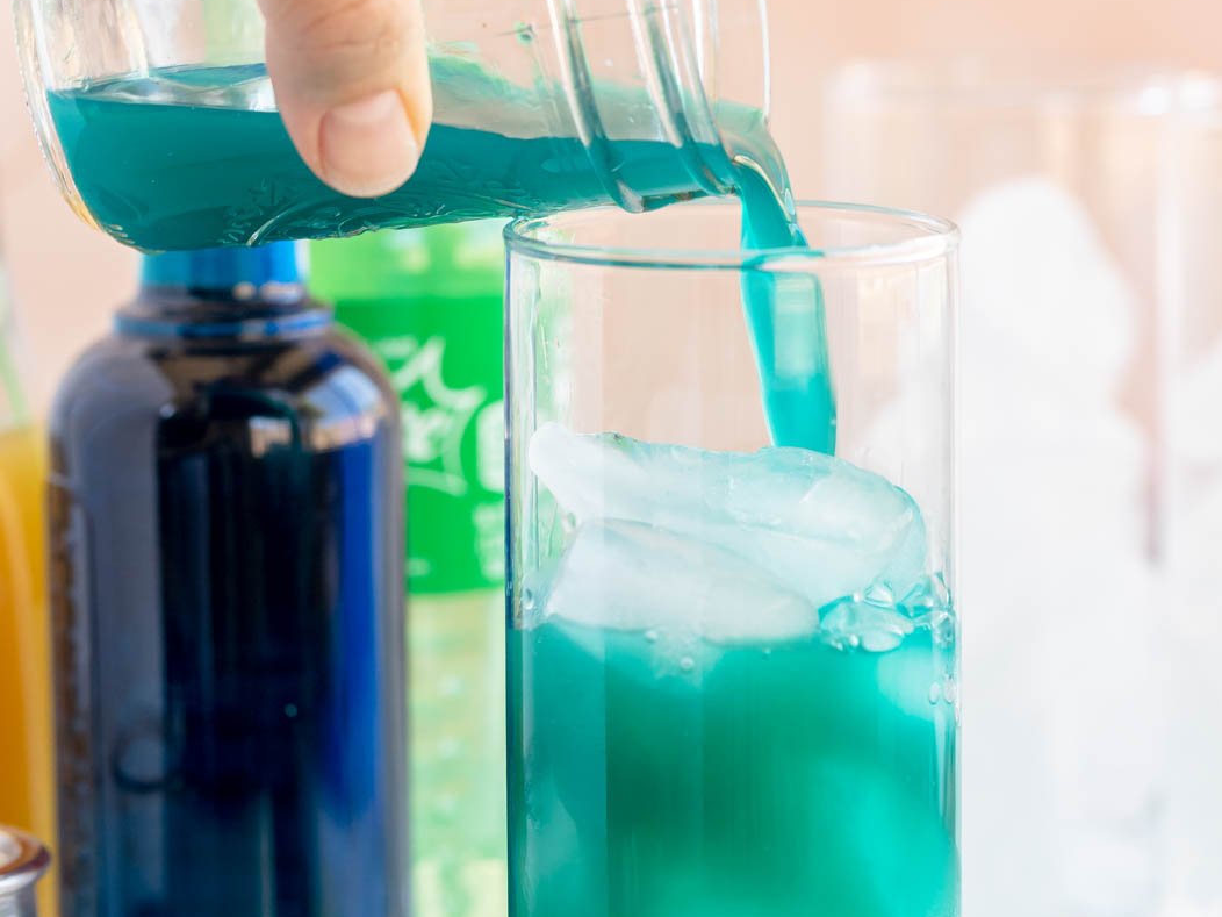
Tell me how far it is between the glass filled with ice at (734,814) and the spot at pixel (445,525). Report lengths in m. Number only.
0.135

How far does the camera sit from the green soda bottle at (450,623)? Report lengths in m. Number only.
0.651

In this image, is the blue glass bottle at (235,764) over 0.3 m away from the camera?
yep

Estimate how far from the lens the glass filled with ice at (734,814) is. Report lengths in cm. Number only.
52.6

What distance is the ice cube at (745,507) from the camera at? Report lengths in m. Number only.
0.523

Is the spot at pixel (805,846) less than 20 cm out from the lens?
nope

